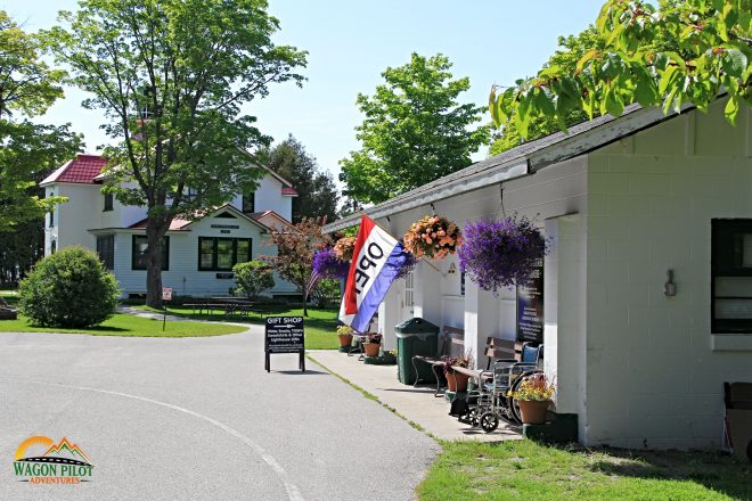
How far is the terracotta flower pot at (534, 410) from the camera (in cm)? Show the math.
Endpoints: (517, 402), (551, 402)
Actual size ~ 39.3 cm
Size in the image = 551 - 517 = 34 px
Focal length ~ 840 px
Depth = focal length * actual size / size in the image = 840 * 39.3 / 34 = 970.9 cm
